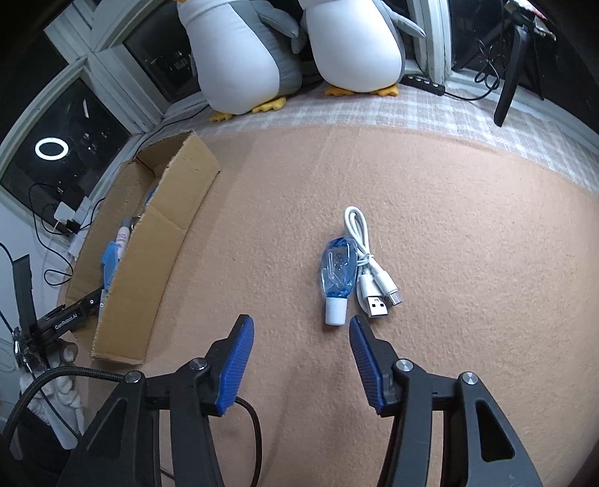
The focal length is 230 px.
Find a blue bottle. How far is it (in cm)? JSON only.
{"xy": [340, 256], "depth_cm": 15.0}
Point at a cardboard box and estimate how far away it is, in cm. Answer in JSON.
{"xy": [184, 168], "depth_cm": 20.0}
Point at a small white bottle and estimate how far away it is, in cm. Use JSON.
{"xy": [121, 241], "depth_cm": 24.7}
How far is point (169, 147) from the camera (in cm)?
24.4
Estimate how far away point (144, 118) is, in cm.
45.7
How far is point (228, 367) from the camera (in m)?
0.075
